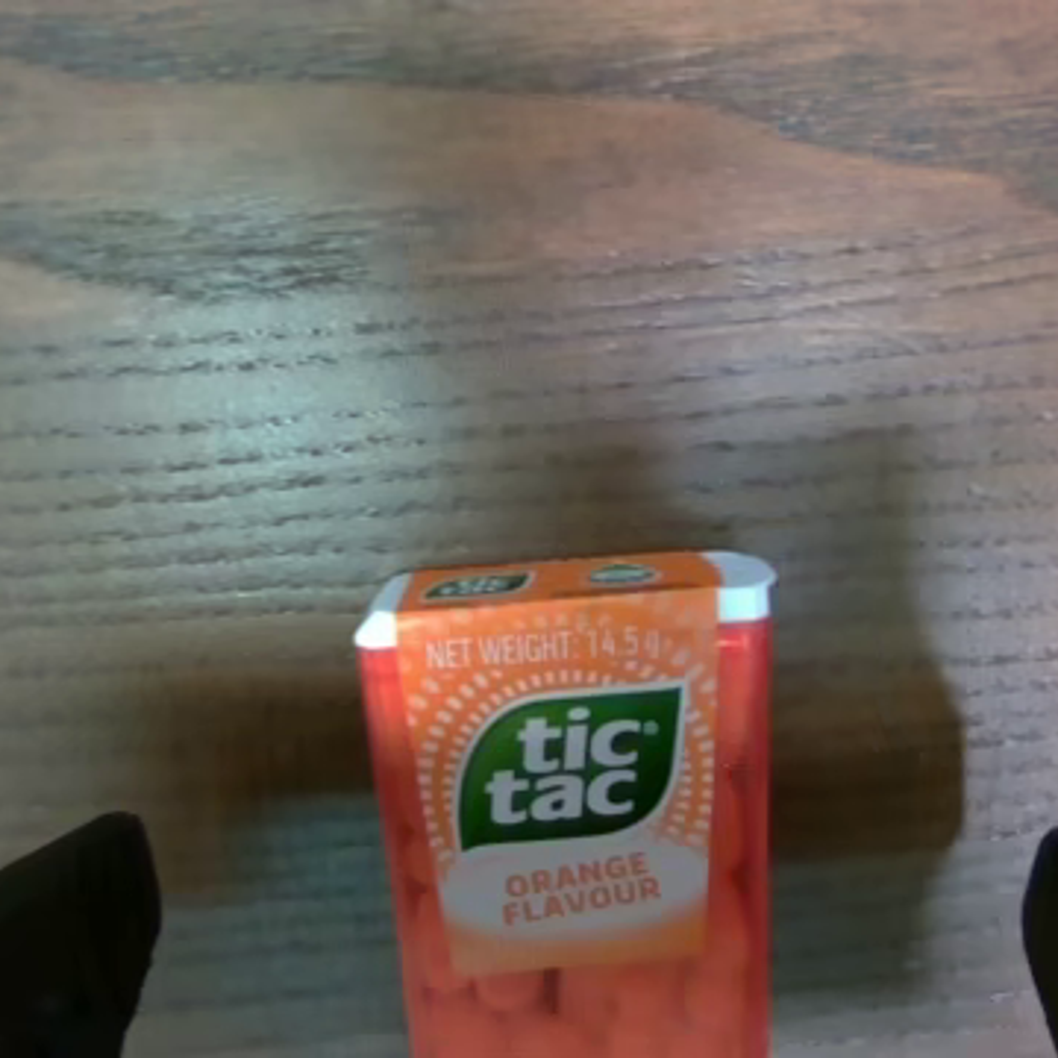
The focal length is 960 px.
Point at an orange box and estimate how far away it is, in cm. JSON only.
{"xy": [562, 674], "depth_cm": 8.7}
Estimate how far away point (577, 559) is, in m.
0.103
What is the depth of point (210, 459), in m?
0.100
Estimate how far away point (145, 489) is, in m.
0.100
